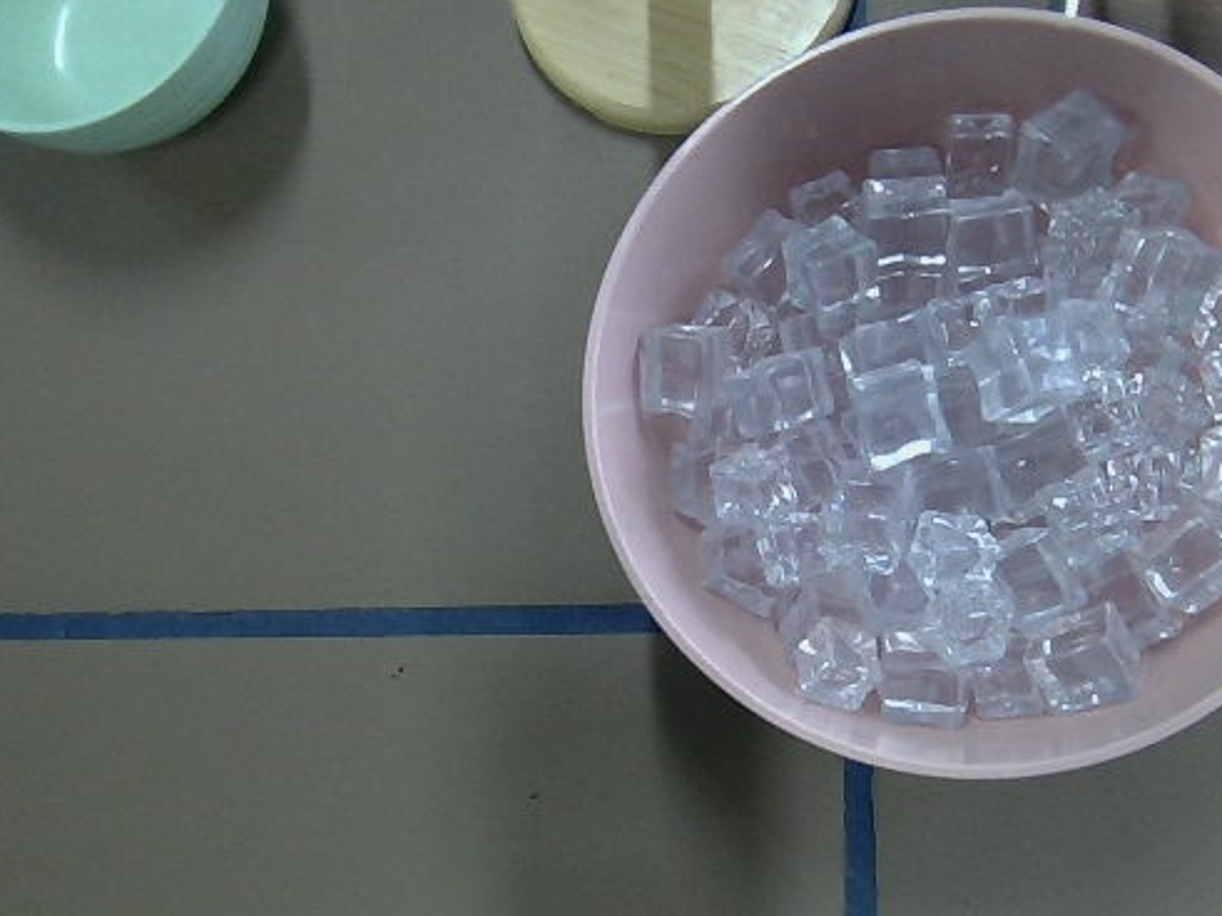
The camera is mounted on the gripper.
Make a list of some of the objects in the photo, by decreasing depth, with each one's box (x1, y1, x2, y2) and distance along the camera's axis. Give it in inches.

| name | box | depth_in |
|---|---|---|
| round wooden board | [513, 0, 851, 134] | 16.3 |
| clear plastic cube | [724, 209, 801, 309] | 13.7 |
| clear plastic cube | [789, 169, 859, 227] | 13.7 |
| clear plastic cube | [866, 144, 943, 179] | 13.7 |
| clear plastic cube | [734, 348, 834, 438] | 13.4 |
| clear plastic cube | [784, 217, 879, 329] | 13.4 |
| clear plastic cube | [637, 324, 729, 418] | 13.3 |
| clear plastic cube | [861, 174, 951, 271] | 13.2 |
| clear plastic cube | [943, 112, 1015, 197] | 13.2 |
| clear plastic cube | [946, 192, 1038, 294] | 13.2 |
| clear plastic cube | [849, 361, 951, 470] | 12.9 |
| clear plastic cube | [1010, 90, 1127, 202] | 12.8 |
| clear plastic cube | [996, 528, 1088, 635] | 12.8 |
| clear plastic cube | [906, 510, 998, 590] | 12.8 |
| clear plastic cube | [1028, 602, 1140, 714] | 12.6 |

